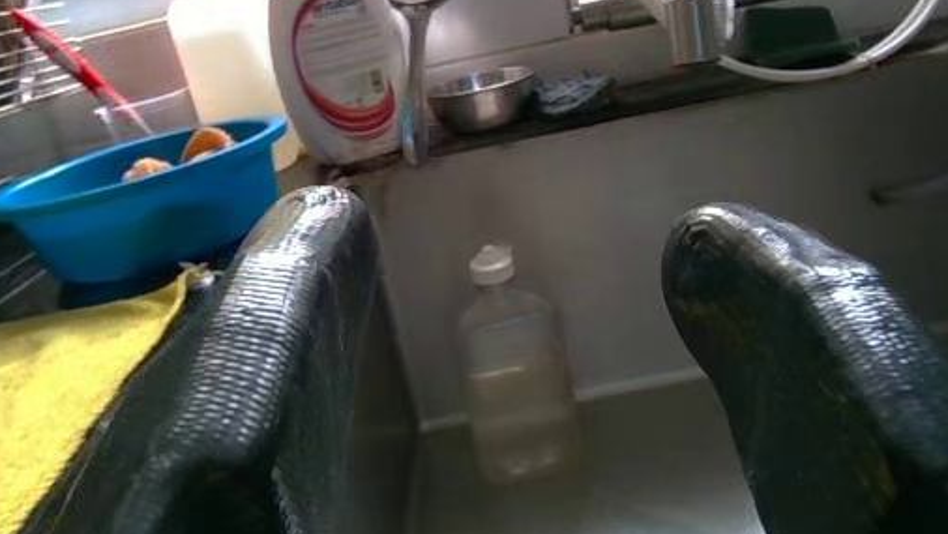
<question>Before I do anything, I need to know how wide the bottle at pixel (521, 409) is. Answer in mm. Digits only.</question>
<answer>71</answer>
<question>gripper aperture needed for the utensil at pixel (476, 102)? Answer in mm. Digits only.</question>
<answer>75</answer>
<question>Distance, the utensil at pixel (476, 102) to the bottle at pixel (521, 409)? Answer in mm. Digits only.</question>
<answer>219</answer>
